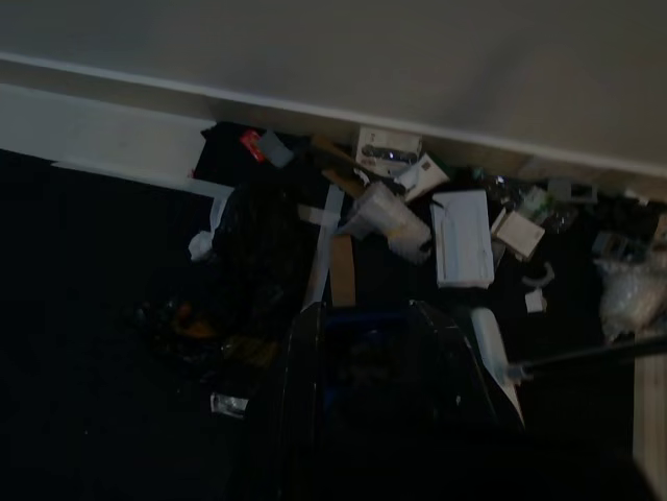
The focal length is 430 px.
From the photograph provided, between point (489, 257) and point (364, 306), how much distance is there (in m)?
0.228

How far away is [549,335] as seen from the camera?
2.317ft

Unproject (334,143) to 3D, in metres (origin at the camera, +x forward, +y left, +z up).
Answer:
(0.803, 0.005, 0.204)

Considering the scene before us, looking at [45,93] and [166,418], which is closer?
[166,418]

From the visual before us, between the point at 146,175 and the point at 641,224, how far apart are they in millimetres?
873

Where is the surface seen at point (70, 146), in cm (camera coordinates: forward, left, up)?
(80.4, 50.8, 20.0)

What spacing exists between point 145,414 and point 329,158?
1.772 ft

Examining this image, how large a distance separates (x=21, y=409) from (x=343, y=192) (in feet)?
2.119

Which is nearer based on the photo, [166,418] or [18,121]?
[166,418]

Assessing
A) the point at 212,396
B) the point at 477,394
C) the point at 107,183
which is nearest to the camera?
the point at 477,394

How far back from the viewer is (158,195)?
787 mm

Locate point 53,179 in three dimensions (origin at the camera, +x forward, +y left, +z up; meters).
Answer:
(0.787, 0.528, 0.135)

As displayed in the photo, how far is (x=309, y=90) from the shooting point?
0.694 metres

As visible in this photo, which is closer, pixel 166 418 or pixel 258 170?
pixel 166 418

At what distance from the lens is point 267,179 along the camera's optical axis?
0.793 m

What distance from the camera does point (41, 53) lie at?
73.5 cm

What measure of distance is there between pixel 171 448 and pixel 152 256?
0.324 m

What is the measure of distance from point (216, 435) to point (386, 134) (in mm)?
584

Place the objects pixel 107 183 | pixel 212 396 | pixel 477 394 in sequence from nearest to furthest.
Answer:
pixel 477 394
pixel 212 396
pixel 107 183

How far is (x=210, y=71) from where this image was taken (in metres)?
0.697

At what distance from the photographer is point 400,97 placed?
0.666 metres

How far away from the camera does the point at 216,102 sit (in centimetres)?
76.6

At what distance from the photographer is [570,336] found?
703 millimetres
